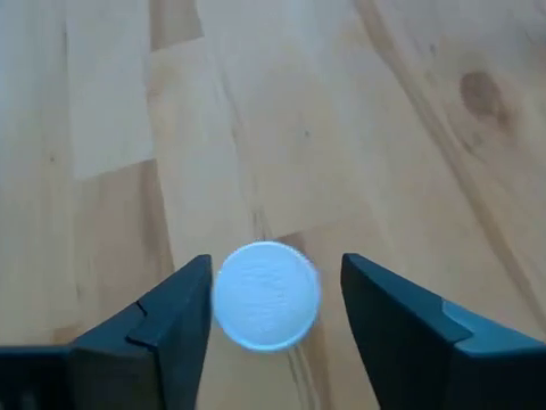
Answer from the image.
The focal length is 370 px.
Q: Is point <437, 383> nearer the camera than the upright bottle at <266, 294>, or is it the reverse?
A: Point <437, 383>
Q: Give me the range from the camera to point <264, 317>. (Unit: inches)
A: 3.5 in
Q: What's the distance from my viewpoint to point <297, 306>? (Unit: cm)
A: 9.1 cm
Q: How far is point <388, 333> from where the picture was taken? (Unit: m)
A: 0.081 m
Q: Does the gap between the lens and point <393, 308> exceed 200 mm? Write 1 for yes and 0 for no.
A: 0
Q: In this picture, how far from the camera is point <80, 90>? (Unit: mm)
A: 204 mm
